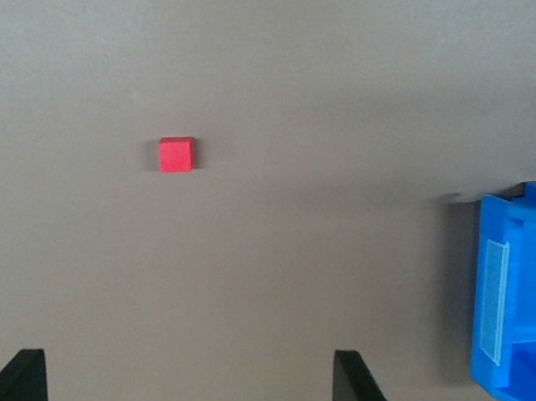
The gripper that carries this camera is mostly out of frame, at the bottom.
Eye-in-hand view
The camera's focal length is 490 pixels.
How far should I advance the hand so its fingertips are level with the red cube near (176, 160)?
39.0 centimeters.

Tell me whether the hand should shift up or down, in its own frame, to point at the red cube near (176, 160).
Up.

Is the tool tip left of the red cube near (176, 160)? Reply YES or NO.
NO.

